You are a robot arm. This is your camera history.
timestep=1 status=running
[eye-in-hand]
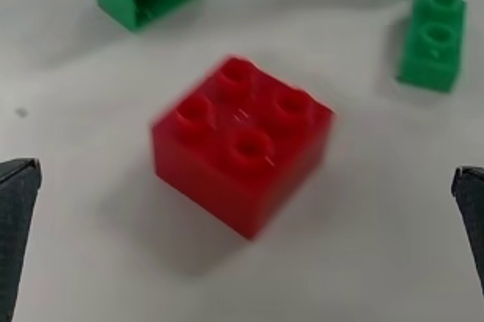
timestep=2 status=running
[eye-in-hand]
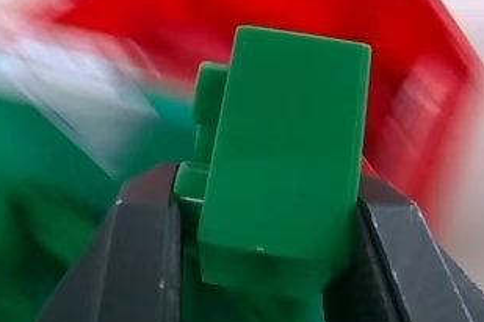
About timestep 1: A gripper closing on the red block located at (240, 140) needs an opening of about 3.5 centimetres.
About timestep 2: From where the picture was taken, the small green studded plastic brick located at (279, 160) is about 8.2 centimetres away.
